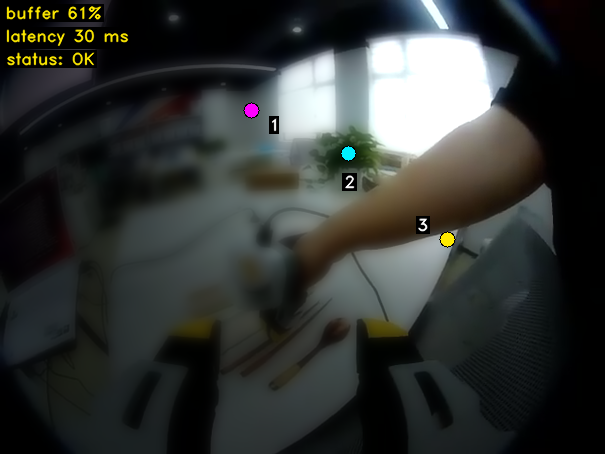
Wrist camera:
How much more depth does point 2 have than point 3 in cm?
43.3 cm
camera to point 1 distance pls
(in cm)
473.3 cm
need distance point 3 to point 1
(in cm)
561.1 cm
